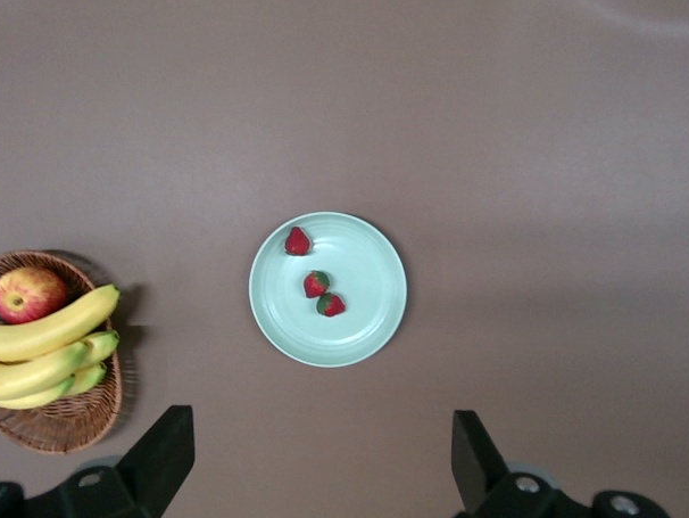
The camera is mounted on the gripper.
1. How far is the red-yellow apple @ (27, 295) from where the picture was taken in cm?
Roughly 53.5 centimeters.
2. So how far away from us is the brown wicker basket @ (64, 417) in this picture in cm?
Roughly 61.9 centimeters.
3. Next, the distance between the red-yellow apple @ (27, 295) and the brown wicker basket @ (64, 417). (in cm)
Roughly 19.9 centimeters.
4. What's the z-distance of point (174, 329) from the camera in cm?
Roughly 60.3 centimeters.
5. How far off is point (565, 25) from whoever took this picture in cm?
Roughly 52.8 centimeters.
6. Can you measure point (212, 468) to point (353, 328) in cm?
Roughly 29.2 centimeters.
